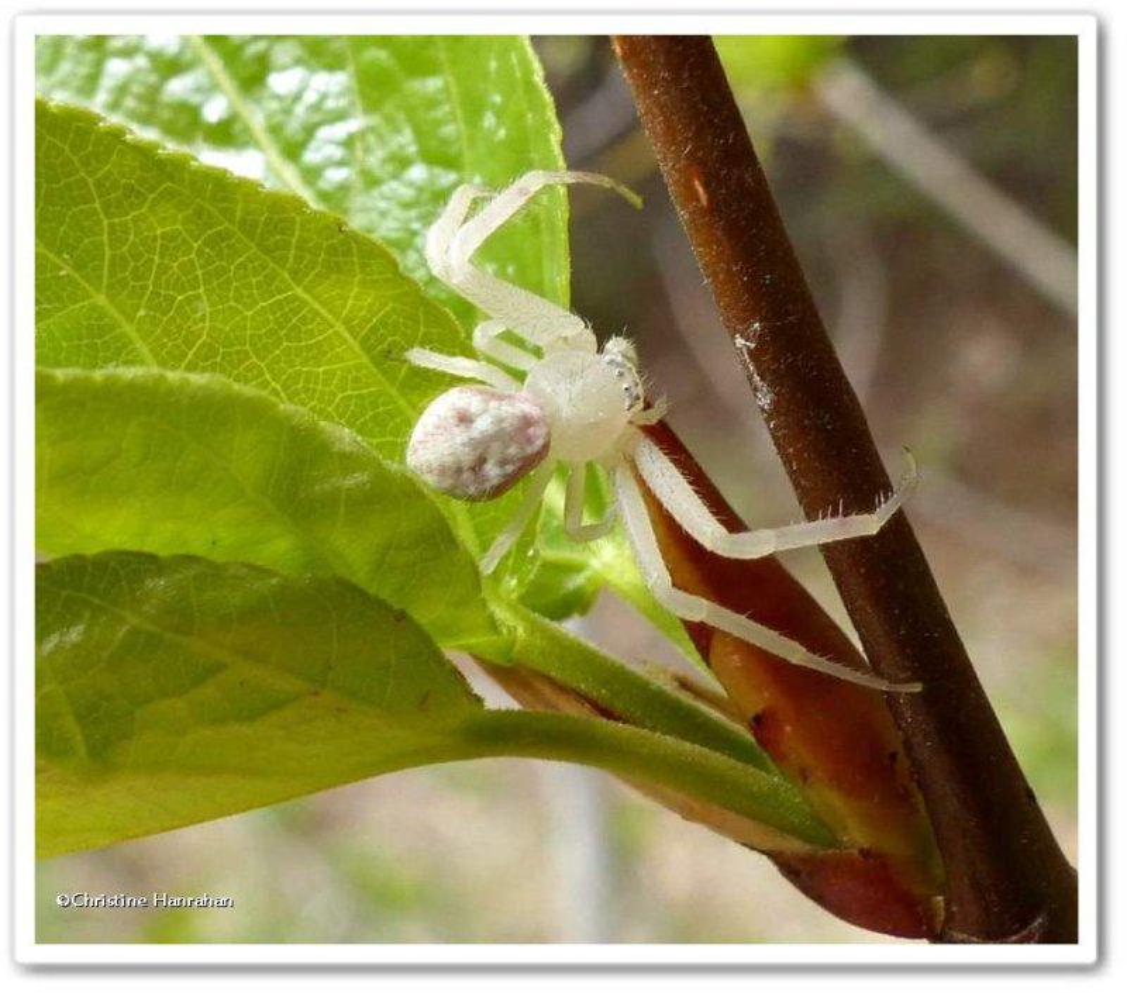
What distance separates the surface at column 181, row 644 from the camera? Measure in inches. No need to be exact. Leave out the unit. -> 2
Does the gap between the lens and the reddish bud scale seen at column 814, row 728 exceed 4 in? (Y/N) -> N.
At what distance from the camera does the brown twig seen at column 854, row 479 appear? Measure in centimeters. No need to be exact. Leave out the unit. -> 5
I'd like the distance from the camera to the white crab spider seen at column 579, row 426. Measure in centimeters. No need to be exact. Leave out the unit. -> 6
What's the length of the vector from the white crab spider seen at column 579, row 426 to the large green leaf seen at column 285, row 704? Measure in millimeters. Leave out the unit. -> 17
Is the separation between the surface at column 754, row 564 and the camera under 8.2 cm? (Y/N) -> Y.
